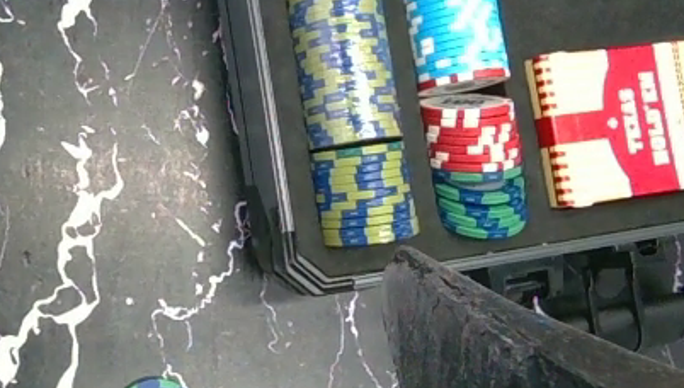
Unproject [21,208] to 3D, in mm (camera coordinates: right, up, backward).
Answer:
(-137, -7, -297)

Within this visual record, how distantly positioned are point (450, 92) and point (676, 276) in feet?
0.591

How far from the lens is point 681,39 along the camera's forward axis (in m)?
0.373

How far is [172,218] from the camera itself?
1.062 feet

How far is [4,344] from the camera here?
29.0 cm

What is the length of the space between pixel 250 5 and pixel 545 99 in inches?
5.16

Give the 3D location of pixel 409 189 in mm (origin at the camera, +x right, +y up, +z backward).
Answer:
(25, 2, -301)

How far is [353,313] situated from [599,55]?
0.156 metres

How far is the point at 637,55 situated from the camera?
351 millimetres

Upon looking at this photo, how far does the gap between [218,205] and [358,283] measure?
0.251 feet

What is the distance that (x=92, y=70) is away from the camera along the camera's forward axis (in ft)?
1.033

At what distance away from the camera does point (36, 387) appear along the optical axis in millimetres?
294

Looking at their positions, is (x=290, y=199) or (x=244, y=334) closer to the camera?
(x=290, y=199)

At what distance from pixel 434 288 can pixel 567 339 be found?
0.027 m

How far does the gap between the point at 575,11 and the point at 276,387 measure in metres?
0.214

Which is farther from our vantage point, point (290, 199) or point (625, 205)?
point (625, 205)

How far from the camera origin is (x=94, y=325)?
30.5cm

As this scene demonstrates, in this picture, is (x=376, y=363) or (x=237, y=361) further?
(x=376, y=363)

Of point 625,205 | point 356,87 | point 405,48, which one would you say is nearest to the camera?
point 356,87

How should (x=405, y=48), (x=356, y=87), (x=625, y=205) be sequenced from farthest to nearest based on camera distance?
(x=625, y=205) → (x=405, y=48) → (x=356, y=87)

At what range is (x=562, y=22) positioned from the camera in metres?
0.349

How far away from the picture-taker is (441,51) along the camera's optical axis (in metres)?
0.311

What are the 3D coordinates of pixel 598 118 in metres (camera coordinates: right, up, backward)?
(0.105, 0.032, -0.340)
